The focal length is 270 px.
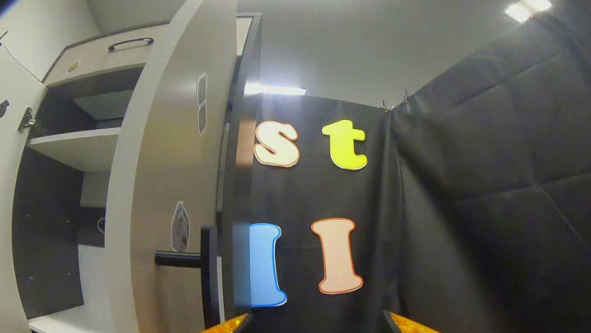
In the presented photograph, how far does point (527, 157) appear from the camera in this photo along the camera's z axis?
52.5cm

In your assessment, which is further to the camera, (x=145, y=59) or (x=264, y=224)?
(x=264, y=224)

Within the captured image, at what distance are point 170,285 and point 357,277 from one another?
0.862 meters

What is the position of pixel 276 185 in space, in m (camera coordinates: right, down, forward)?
(-0.070, 0.076, 0.937)

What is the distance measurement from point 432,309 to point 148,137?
987 mm

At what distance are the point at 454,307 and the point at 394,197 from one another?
1.833ft

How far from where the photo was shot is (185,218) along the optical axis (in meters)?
0.204

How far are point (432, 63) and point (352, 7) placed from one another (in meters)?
0.682

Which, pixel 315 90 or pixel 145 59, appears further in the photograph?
pixel 315 90

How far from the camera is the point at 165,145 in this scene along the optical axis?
0.159 metres

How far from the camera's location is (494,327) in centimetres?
46.2

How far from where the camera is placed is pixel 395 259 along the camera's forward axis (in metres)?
0.919

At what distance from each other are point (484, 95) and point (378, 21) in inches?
42.41

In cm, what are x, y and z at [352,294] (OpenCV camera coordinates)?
(20.2, 52.2, 82.8)

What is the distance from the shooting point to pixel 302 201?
36.96 inches

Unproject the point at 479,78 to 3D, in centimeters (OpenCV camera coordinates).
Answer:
(64.3, -39.5, 72.8)

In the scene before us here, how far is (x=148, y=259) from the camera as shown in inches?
4.78

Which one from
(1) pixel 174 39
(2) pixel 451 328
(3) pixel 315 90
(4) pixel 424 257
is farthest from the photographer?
(3) pixel 315 90

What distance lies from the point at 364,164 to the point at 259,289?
0.706 meters

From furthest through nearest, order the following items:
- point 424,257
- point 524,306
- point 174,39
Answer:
point 424,257
point 524,306
point 174,39

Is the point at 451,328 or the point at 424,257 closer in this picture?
the point at 451,328

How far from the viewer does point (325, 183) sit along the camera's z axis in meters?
0.998

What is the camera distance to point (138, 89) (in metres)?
0.130
